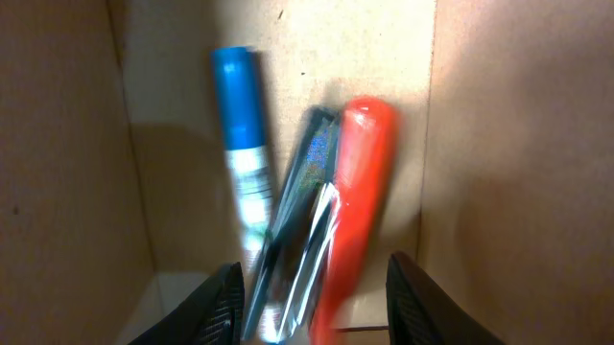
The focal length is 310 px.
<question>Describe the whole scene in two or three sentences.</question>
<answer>The camera looks down into a brown cardboard box holding several long, thin objects lying side by side. Among them are a white one with a blue end, a dark one, a shiny silvery one and a red one. Two black gripper fingers reach in from the bottom edge of the view.</answer>
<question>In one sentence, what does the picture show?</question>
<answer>A gripper with two black fingers is positioned over a few slender, pen-like objects inside a cardboard box.</answer>
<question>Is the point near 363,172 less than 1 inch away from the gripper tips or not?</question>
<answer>no</answer>
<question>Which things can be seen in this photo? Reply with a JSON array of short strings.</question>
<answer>["cardboard box", "white marker-like object with a blue end", "long red object", "dark slim object", "shiny silvery object", "two black gripper fingers"]</answer>
